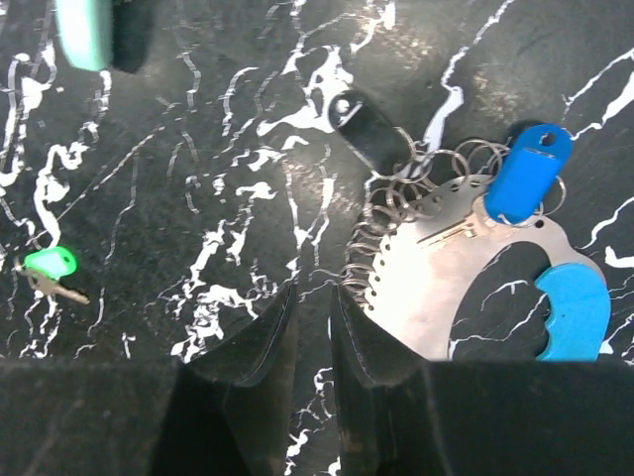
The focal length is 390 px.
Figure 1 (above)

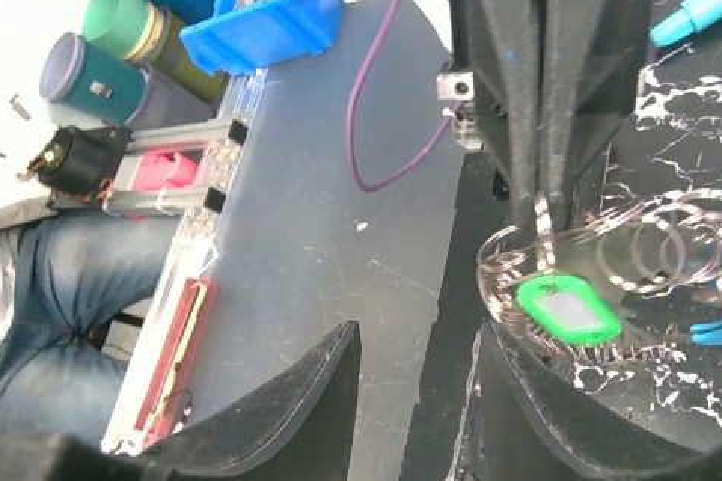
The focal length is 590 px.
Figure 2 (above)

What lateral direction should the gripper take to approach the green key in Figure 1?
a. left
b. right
a.
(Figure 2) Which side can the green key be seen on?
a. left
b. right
b.
